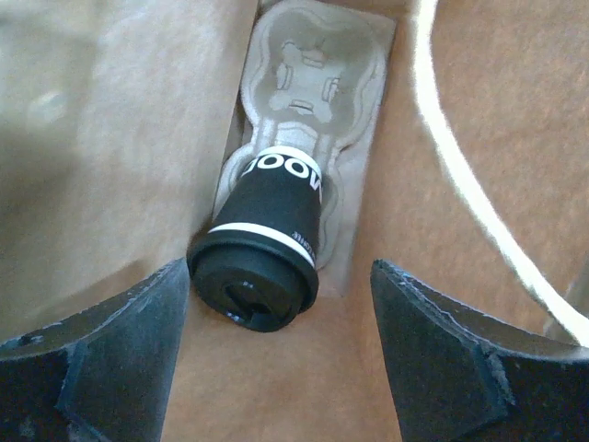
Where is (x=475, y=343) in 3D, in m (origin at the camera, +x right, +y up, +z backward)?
(0.033, -0.022, -0.073)

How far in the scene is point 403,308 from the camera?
111 millimetres

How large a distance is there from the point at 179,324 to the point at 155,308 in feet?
0.085

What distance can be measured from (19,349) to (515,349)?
0.281 ft

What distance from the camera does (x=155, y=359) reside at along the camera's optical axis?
0.358 feet

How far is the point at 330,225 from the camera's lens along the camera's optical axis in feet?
1.114

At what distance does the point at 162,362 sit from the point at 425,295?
3.01 inches

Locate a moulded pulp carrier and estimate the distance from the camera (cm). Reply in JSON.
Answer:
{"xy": [314, 64], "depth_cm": 31.2}

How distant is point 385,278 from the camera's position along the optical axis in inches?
5.12

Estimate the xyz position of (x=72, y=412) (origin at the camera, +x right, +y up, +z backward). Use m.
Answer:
(-0.038, -0.033, -0.066)

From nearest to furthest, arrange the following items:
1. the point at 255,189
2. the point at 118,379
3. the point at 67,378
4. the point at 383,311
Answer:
1. the point at 67,378
2. the point at 118,379
3. the point at 383,311
4. the point at 255,189

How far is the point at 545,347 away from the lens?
0.070m

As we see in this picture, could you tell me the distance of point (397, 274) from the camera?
0.124m

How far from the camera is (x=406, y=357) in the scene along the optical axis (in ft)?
0.358

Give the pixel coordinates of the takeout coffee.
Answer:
[262,230]

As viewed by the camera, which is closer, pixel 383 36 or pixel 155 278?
pixel 155 278

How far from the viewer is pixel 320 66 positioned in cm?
31.3

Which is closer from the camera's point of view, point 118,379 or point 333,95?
point 118,379
